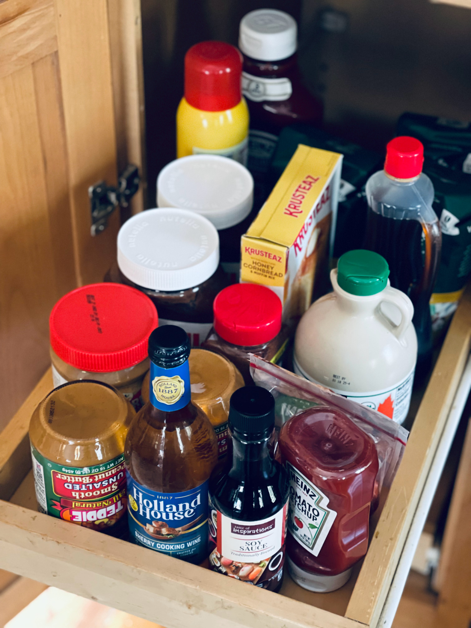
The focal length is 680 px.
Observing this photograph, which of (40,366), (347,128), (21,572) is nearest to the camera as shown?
(21,572)

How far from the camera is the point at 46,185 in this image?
2.72 feet

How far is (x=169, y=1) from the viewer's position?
101 cm

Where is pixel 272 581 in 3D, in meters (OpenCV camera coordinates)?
(0.03, 0.25, 0.63)

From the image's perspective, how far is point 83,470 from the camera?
60 centimetres

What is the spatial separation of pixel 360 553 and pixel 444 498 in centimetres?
75

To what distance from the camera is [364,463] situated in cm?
60

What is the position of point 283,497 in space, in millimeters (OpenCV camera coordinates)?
(41, 158, 585)

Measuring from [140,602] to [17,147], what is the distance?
495 mm

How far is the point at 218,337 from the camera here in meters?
0.73

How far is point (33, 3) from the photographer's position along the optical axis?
71 centimetres

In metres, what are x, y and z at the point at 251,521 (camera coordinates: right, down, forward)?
(0.01, 0.17, 0.57)

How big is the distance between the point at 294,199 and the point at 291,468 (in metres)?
0.31

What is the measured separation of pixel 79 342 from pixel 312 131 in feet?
1.48

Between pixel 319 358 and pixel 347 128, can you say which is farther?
pixel 347 128

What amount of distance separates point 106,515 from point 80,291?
242 mm

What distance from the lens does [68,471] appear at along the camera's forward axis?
60cm

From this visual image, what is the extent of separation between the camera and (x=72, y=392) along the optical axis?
2.13 feet

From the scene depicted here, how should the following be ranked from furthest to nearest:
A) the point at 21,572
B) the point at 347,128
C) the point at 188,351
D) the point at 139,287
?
the point at 347,128, the point at 139,287, the point at 21,572, the point at 188,351

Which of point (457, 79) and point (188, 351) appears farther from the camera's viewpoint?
point (457, 79)

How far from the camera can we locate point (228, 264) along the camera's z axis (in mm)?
875

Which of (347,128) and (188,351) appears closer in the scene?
(188,351)

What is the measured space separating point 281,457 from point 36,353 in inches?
17.6
